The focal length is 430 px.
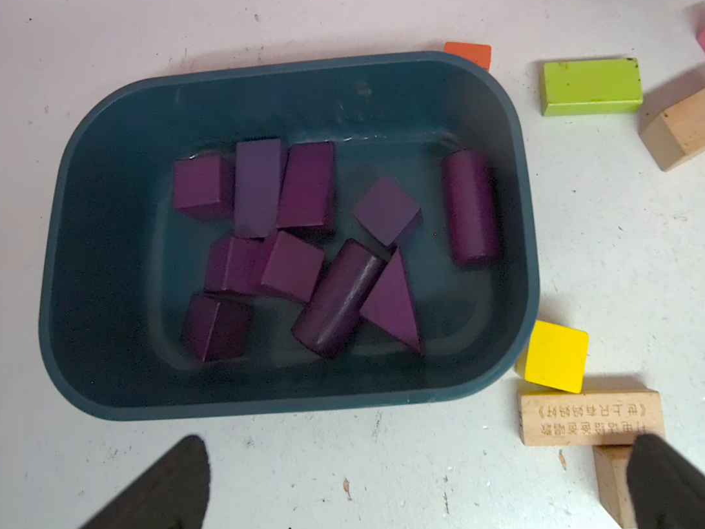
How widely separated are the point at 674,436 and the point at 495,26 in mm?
265

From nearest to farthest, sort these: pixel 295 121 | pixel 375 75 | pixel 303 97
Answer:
pixel 375 75 → pixel 303 97 → pixel 295 121

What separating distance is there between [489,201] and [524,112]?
7.7 centimetres

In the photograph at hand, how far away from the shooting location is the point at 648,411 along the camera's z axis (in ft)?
0.714

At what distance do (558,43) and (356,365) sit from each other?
0.240 m

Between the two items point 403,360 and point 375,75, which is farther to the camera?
point 403,360

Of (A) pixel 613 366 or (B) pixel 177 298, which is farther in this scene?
(B) pixel 177 298

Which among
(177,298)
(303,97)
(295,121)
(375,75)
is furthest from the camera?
(177,298)

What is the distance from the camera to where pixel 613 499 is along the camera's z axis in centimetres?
21.3

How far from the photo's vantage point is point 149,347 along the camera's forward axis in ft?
0.946

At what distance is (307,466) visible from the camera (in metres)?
0.268

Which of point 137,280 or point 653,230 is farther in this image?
point 137,280

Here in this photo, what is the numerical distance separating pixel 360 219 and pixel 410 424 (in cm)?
11.4

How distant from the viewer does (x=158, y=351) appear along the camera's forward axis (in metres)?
0.289

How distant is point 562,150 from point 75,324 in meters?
0.292

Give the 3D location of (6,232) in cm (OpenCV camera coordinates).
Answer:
(-23.0, -2.3, 33.3)

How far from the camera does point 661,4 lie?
25.7cm

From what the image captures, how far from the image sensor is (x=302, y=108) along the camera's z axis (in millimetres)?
262

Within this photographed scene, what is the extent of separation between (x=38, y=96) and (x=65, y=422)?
0.710 feet

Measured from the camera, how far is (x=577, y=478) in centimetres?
23.5

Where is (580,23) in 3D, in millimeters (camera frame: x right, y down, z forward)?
(158, -157, 268)

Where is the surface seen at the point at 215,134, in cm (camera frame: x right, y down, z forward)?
(-8.5, -8.0, 28.8)

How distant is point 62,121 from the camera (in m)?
0.338
